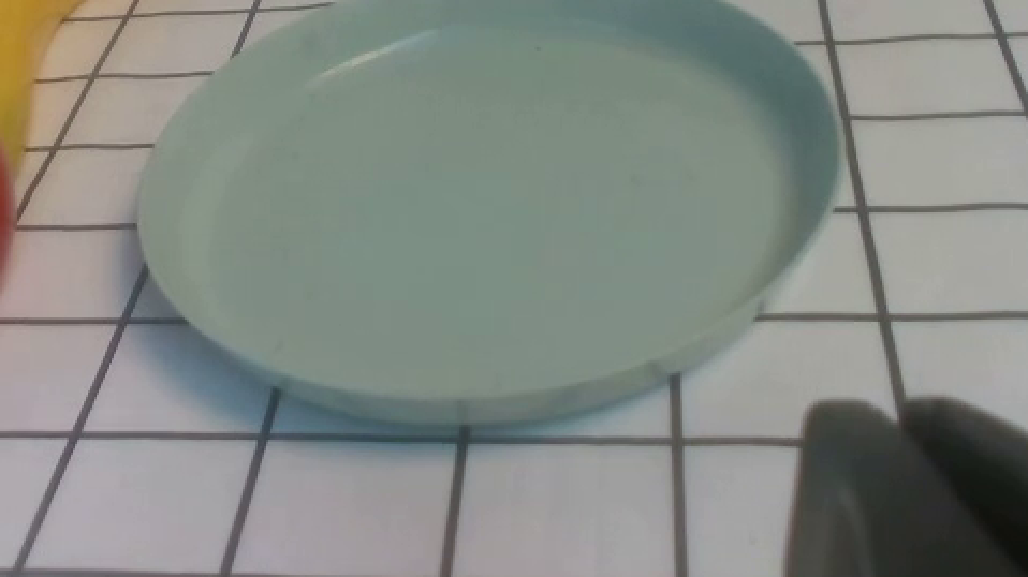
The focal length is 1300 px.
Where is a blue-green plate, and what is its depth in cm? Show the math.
Pixel: (494, 187)
Endpoints: (137, 226), (839, 171)
Apparent size = sqrt((839 - 137)^2 + (226 - 171)^2) = 704 px
True size: about 18.6 cm
Depth = focal length * true size / apparent size = 1300 * 18.6 / 704 = 34.3 cm
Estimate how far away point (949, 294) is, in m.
0.319
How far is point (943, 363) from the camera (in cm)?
30.2
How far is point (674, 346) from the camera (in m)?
0.295
